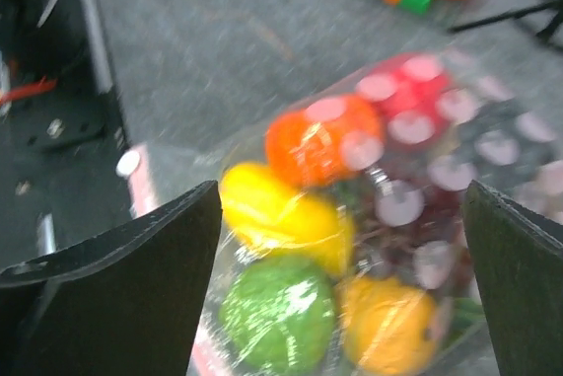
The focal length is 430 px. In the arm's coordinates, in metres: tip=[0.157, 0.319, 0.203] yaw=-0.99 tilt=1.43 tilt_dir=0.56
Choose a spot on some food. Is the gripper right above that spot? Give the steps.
Food: at (279, 306)
Going straight down, the gripper lands at: (320, 275)
Offset right in the image ~ -0.023 m
Offset up in the image ~ -0.018 m
Image right, in the arm's axes = (cos(yaw), sin(yaw)) = (cos(-0.99), sin(-0.99)) = (0.549, -0.836)
Image up, in the arm's axes = (-sin(yaw), cos(yaw)) = (0.836, 0.549)
Move = offset right * image right + offset up * image up = -0.023 * (0.549, -0.836) + (-0.018) * (0.836, 0.549) = (-0.028, 0.009) m
Goal = tip + move = (0.157, 0.319) + (-0.028, 0.009) = (0.129, 0.328) m
Length of the move = sqrt((-0.028)**2 + 0.009**2) = 0.029 m
Lined up (within 0.02 m)? 0.029 >= 0.02, so no
